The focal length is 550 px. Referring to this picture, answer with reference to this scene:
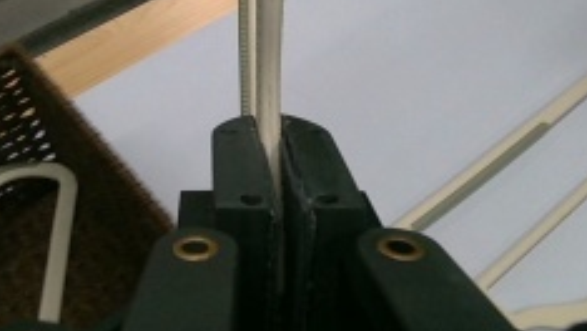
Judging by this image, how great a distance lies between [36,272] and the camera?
1.093 feet

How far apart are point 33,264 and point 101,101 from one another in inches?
6.16

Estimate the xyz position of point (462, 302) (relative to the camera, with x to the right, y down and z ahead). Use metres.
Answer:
(0.019, 0.016, 0.067)

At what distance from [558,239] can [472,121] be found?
0.11 metres

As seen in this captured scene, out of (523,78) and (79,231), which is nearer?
(79,231)

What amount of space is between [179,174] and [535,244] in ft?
0.79

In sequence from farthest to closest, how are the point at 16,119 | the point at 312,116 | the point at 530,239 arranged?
the point at 312,116
the point at 530,239
the point at 16,119

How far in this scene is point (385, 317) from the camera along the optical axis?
0.07 metres

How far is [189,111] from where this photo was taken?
43.6 cm

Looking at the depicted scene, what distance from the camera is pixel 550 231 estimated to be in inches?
15.18

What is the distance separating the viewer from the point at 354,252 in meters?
0.08

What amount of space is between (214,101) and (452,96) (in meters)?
0.19

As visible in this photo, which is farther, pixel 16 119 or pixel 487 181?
pixel 487 181

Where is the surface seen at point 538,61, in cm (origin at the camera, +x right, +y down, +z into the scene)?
(20.4, -8.9, 49.0)

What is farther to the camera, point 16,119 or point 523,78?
point 523,78

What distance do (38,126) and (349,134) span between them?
230mm

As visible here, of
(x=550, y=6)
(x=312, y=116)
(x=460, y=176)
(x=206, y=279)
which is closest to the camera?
(x=206, y=279)

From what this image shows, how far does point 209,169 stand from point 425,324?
1.146ft

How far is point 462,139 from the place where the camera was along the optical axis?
0.43 metres

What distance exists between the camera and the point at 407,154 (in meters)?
0.42

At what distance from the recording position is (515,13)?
0.53 m

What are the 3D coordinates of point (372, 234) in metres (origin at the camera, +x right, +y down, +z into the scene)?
(0.011, 0.009, 0.079)

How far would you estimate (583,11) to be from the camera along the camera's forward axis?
53.5 cm
